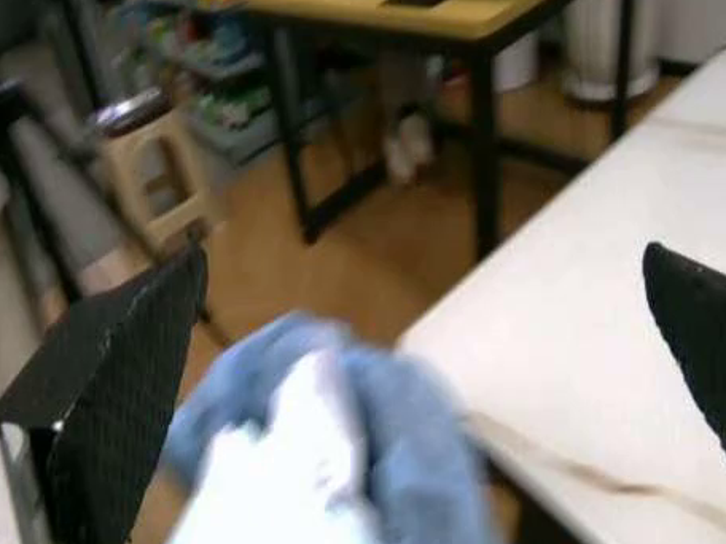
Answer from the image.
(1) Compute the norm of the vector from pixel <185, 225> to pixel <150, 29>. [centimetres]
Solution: 160.9
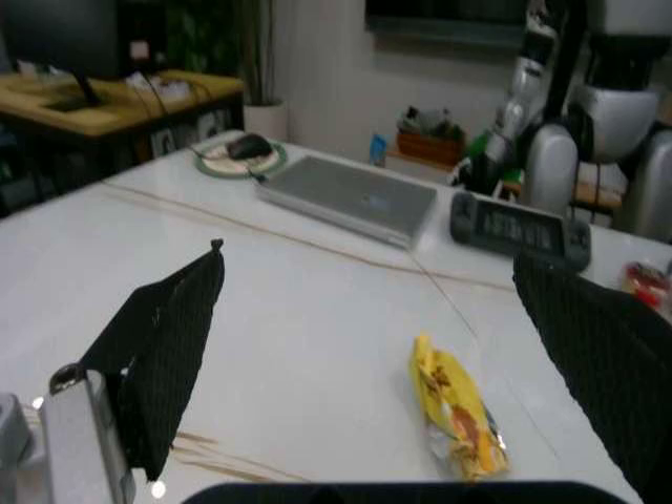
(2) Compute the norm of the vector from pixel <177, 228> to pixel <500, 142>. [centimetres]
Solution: 69.9
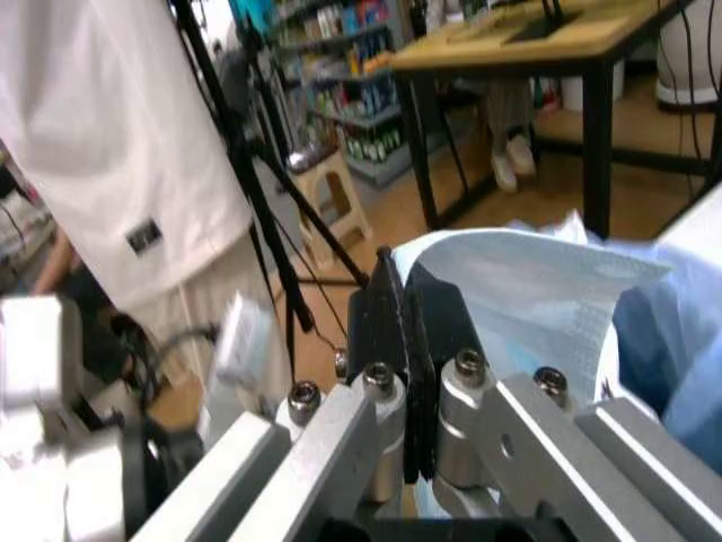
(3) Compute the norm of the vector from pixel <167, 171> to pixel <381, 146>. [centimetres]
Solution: 233.2
